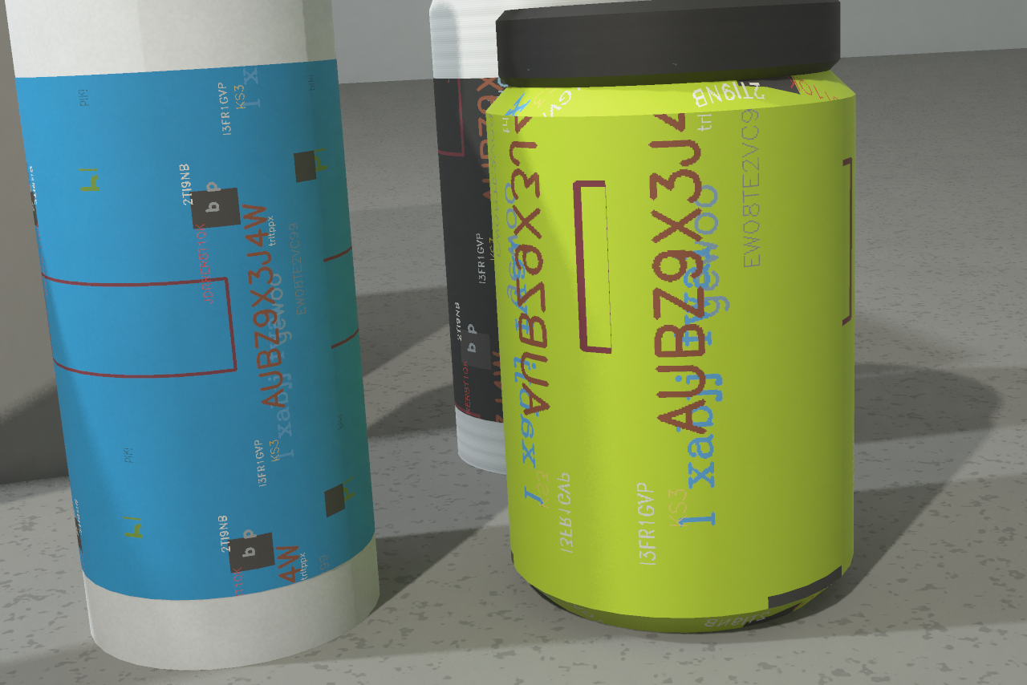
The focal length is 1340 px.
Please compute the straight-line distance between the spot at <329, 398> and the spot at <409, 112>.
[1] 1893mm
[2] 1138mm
1

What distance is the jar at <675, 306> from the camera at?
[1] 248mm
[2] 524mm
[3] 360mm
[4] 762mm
1

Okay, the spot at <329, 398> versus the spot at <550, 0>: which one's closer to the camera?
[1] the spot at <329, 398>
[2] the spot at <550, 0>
1

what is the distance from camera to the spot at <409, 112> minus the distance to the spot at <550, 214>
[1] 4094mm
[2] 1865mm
2

